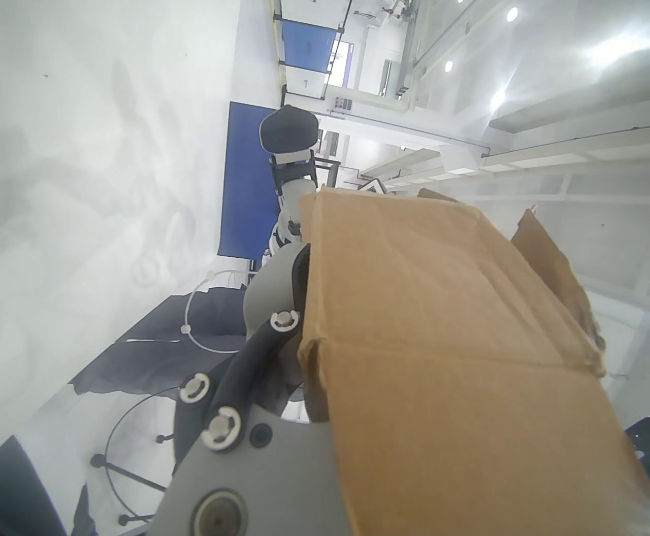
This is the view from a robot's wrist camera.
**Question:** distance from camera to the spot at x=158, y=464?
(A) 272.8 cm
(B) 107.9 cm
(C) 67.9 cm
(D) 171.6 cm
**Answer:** D

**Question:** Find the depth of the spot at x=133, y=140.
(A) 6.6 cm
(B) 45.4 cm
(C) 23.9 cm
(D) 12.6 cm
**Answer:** C

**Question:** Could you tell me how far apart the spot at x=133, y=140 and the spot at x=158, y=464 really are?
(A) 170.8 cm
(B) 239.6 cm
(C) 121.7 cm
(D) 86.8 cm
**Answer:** B

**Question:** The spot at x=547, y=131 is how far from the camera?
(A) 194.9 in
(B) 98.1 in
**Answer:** A

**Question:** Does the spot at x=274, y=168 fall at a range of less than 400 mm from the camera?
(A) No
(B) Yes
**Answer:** B

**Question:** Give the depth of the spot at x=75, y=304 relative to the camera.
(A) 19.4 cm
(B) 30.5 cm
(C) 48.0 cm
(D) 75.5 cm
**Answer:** A

